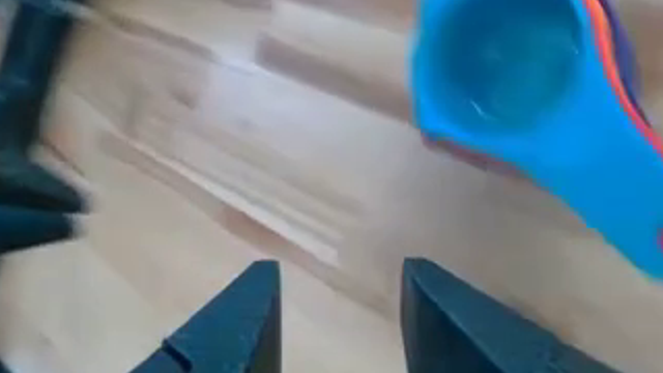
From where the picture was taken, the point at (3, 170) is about 24.3 cm away.
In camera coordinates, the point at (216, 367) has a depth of 6.8 cm.
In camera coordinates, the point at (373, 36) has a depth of 38.0 cm.
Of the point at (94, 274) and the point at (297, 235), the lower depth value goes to the point at (297, 235).
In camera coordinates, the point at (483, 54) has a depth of 28.9 cm.
